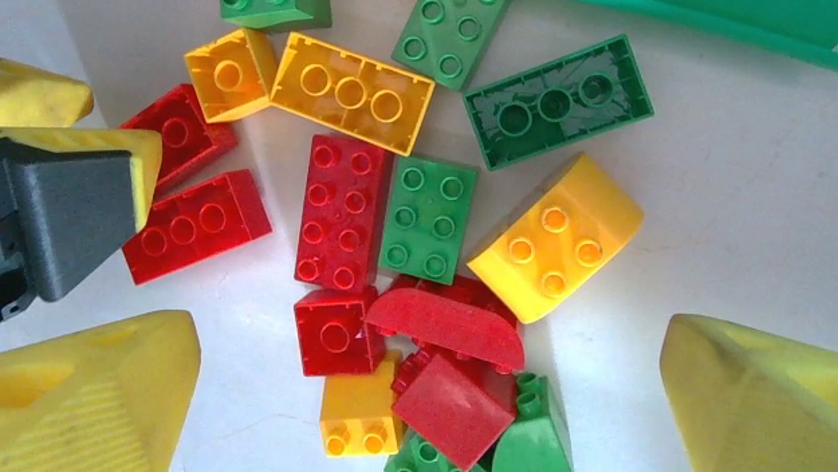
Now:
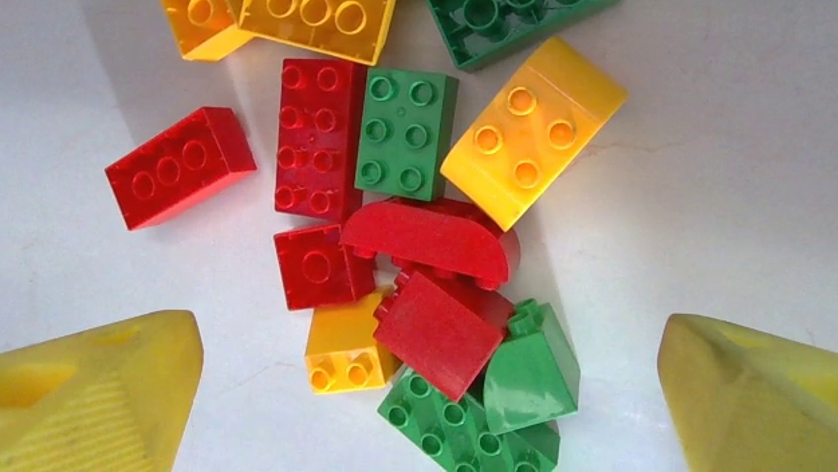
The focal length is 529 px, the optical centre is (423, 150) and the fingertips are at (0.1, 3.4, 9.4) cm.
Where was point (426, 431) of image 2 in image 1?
out of view
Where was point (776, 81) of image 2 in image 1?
[762, 202]
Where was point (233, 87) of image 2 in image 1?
[251, 148]
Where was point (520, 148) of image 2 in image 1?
[551, 261]
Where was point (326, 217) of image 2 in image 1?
[348, 292]
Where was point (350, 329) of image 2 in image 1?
[366, 398]
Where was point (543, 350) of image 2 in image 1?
[550, 432]
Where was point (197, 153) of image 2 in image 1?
[215, 216]
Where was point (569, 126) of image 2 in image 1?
[596, 247]
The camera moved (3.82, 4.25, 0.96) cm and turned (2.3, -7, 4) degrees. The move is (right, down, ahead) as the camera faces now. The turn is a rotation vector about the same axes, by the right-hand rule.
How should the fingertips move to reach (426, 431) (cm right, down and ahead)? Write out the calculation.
Match in image 1: out of view, so can't triangulate
Depth ≈ 19.7 cm
Right of the camera = (x - centre x) × depth / focal length = (426 - 423) × 19.7 / 529 = 0.1 cm
Down from the camera = (y - centre y) × depth / focal length = (431 - 150) × 19.7 / 529 = 10.5 cm
Offset = (right, down, depth) - fingertips = (0.1, 10.5, 19.7) - (0.1, 3.4, 9.4) = (0.0, 7.1, 10.3) cm
Between the fingers? no
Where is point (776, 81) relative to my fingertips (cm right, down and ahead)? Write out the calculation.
Match in image 1: (762, 202)
Lens distortion: small
With the camera's turn undone = (762, 202) rotated by (-2.3, 7, -4) degrees = (867, 201)
Shift in y = 201 - 81 = 120 px
Pixels from centre = 201 - 150 = 51 px
Depth = (focal length × move down - pixels from centre × move ahead) / shift = (529 × 4.25 - 51 × 0.96) / 120 = (2248.25 - 48.96) / 120 = 2199.29 / 120 = 18.3 cm
Right of the camera ≈ 12.4 cm
Down from the camera ≈ -2.4 cm
Offset = (right, down, depth) - fingertips = (12.4, -2.4, 18.3) - (0.1, 3.4, 9.4) = (12.3, -5.8, 8.9) cm
Between the fingers? no
